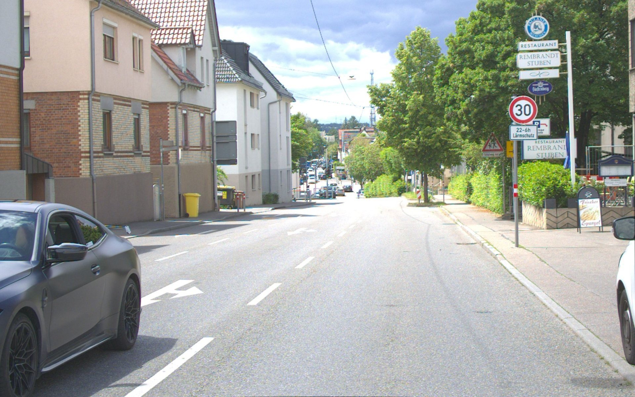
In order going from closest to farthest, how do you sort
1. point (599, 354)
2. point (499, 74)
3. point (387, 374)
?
1. point (387, 374)
2. point (599, 354)
3. point (499, 74)

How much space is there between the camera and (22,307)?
7.54 m

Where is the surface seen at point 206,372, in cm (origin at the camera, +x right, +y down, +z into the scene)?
(-92, 149, 959)

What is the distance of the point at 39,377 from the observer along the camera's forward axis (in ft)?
25.9

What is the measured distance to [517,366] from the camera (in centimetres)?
976

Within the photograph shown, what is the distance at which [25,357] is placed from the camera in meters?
7.78

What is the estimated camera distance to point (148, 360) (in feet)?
33.4

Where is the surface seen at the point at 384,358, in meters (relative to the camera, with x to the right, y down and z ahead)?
(0.63, 1.48, 10.31)

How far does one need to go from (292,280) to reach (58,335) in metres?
9.83

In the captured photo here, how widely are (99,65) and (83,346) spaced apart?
28463mm

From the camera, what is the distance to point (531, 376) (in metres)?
9.26

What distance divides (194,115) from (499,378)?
1747 inches

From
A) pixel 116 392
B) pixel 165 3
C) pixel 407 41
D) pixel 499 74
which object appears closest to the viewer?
pixel 116 392

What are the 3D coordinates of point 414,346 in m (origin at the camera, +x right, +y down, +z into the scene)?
(0.96, 1.46, 10.94)

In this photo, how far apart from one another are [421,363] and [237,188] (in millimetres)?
57294

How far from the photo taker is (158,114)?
49934mm

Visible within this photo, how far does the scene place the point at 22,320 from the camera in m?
7.74

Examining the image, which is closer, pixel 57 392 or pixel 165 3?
pixel 57 392

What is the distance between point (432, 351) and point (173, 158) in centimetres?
4008

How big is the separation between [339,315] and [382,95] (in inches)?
2343

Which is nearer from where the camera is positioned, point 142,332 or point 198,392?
point 198,392

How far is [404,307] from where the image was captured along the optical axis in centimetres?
1428

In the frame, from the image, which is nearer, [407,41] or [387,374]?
[387,374]
